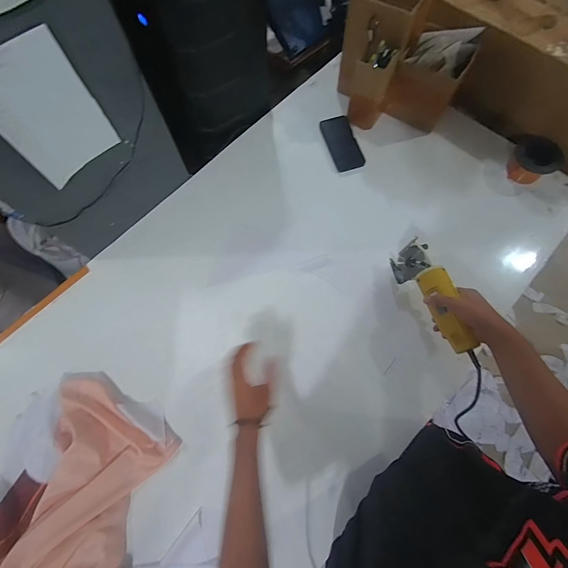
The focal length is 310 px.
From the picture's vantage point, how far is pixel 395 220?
0.77 metres

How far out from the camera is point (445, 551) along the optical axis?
0.954ft

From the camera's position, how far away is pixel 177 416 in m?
0.64

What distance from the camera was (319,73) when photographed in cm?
90.5

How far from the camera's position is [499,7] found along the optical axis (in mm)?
770

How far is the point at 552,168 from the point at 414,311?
0.54m

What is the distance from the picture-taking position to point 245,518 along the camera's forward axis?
433 millimetres

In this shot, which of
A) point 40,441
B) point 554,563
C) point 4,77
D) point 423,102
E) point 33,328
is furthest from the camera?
point 423,102

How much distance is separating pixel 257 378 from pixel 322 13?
45.09 inches

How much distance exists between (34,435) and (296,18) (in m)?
1.32

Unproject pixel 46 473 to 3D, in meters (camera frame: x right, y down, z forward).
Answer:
(-0.449, 0.358, 0.594)

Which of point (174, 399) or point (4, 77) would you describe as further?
point (174, 399)

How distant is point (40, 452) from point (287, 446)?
479mm

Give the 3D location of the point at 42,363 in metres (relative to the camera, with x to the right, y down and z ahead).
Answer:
(-0.524, 0.172, 0.681)

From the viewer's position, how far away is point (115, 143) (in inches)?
23.70

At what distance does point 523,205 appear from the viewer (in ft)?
2.62

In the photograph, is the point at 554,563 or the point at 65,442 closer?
the point at 554,563

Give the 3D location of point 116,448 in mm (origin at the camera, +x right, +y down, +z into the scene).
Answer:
(-329, 324, 619)

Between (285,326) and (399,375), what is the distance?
261 mm

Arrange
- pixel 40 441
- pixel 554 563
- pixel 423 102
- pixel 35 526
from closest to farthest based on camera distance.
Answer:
1. pixel 554 563
2. pixel 35 526
3. pixel 40 441
4. pixel 423 102

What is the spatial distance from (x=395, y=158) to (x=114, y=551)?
1029 millimetres

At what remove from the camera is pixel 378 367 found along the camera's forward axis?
67.0 centimetres
